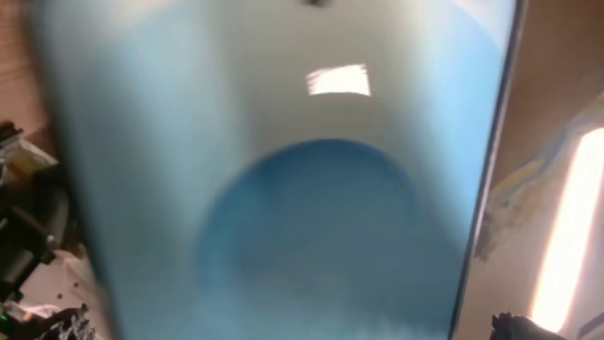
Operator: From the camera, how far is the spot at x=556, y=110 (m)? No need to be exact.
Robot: 0.87
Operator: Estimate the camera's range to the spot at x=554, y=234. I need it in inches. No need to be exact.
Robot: 93
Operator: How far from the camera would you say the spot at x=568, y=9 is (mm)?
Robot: 798
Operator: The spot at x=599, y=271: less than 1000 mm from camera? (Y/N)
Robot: N
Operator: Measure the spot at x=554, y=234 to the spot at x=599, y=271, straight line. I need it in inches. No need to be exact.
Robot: 18
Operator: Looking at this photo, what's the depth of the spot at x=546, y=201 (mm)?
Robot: 2704
